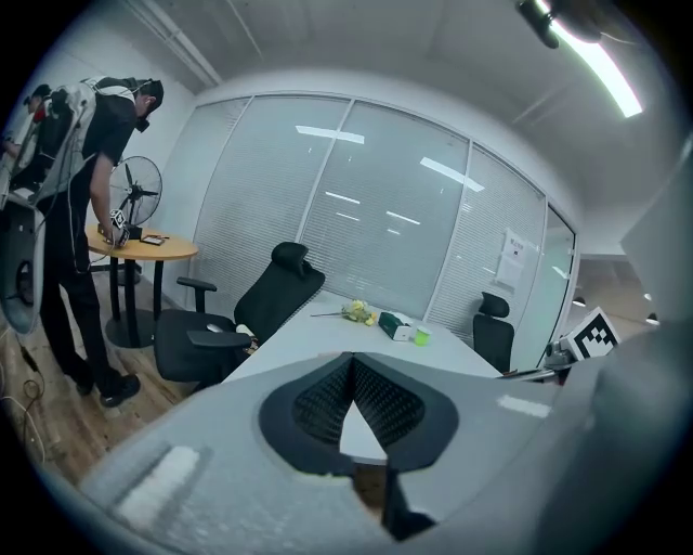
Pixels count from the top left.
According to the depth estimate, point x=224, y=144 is 107.8 centimeters from the camera.
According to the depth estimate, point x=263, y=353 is 34.8 centimeters from the camera.
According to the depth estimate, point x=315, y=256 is 114.2 centimeters from the camera.
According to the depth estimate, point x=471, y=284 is 111.9 centimeters from the camera.
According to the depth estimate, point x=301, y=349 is 42.4 centimeters from the camera.
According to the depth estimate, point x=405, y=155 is 105.0 centimeters from the camera.
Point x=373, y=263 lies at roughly 113.2 centimeters from the camera.
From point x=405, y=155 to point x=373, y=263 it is 88.0 centimeters.
